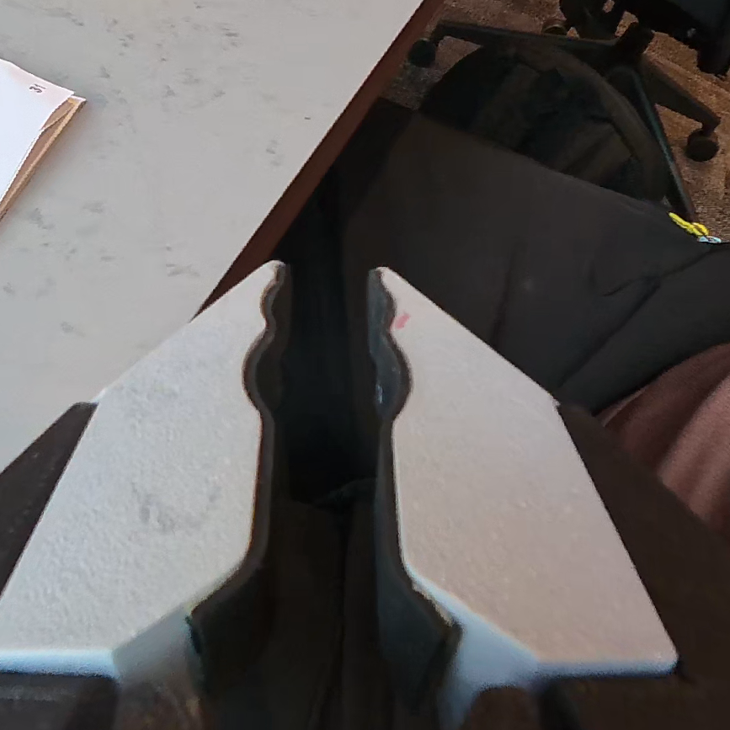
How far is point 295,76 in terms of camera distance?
0.206 meters

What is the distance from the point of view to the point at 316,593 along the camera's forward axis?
0.249 m

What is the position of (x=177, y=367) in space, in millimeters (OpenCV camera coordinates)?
(-29, 0, 100)

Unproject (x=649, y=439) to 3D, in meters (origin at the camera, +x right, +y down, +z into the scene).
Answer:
(0.102, 0.026, 0.254)

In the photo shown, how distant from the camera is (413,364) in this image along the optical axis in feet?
0.336

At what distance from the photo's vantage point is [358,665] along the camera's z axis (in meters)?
0.231

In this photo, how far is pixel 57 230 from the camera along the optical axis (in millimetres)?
152

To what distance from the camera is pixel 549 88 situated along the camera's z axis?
2.403ft

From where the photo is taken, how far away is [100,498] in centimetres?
7.9

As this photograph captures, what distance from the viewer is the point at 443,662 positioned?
2.86 inches

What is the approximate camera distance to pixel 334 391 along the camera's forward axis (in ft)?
0.962
